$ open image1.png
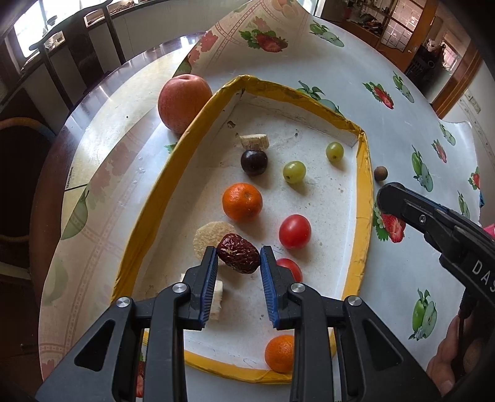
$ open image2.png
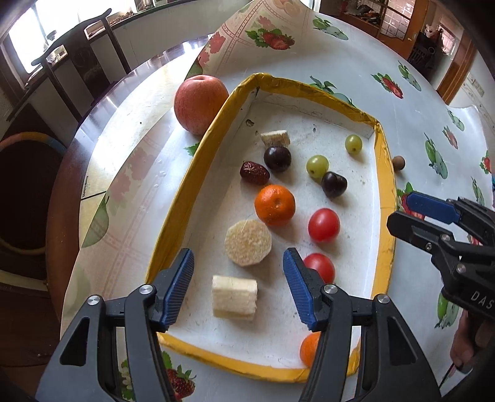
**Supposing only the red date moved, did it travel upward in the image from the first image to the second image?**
yes

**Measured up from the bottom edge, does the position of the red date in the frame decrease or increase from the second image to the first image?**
decrease

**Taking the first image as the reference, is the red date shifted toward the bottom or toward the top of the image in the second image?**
toward the top

